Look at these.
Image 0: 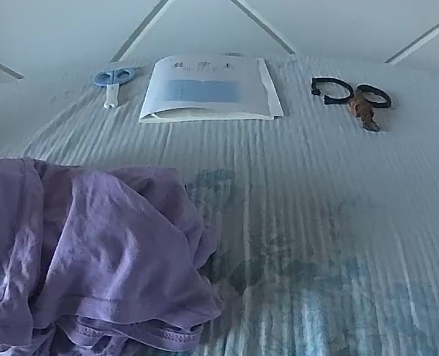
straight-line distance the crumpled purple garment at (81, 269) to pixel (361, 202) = 26cm
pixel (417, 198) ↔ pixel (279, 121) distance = 19cm
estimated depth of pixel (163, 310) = 23cm
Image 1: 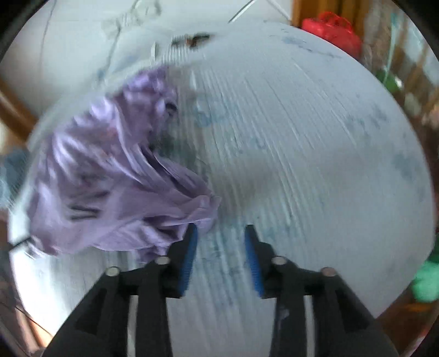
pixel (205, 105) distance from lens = 25cm
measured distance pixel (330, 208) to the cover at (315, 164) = 6cm
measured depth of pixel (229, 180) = 21cm
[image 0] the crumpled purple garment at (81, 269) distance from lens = 22cm
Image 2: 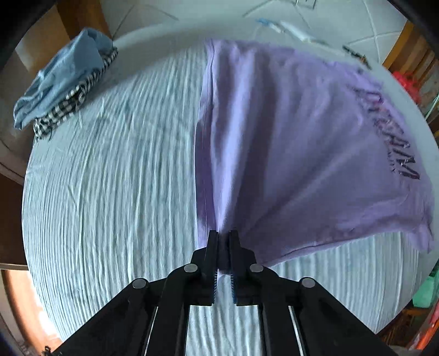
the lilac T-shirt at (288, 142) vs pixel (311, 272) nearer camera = Pixel (311, 272)
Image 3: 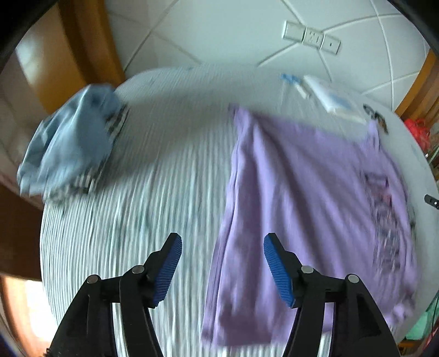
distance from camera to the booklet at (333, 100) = 35cm
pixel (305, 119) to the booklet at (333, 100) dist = 16cm
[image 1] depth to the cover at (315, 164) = 20cm
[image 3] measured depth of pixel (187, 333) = 16cm
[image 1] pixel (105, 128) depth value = 26cm
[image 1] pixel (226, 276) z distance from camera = 17cm
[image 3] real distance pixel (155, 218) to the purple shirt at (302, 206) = 22cm
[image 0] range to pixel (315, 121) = 46cm
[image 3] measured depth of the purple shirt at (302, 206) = 24cm
